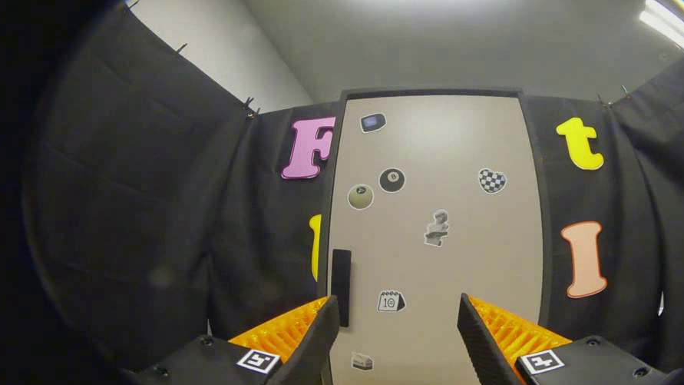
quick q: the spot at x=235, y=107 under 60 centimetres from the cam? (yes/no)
No
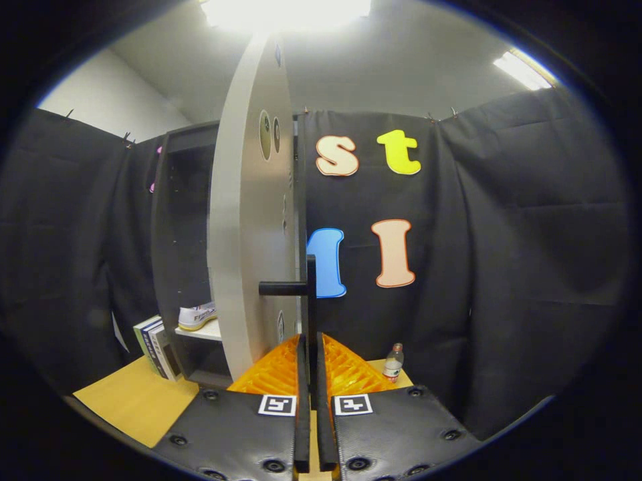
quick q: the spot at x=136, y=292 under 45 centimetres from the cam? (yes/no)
No
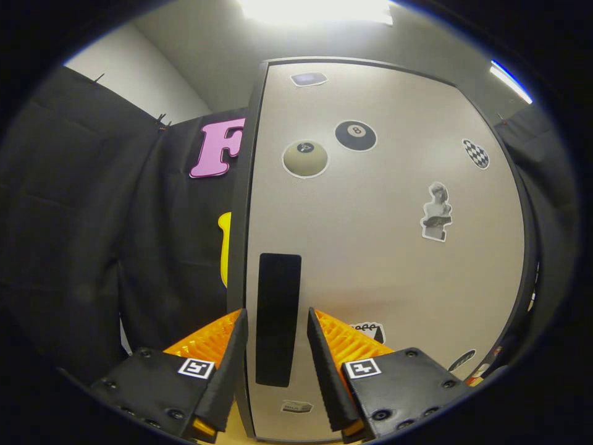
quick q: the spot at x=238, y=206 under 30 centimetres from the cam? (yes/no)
Yes
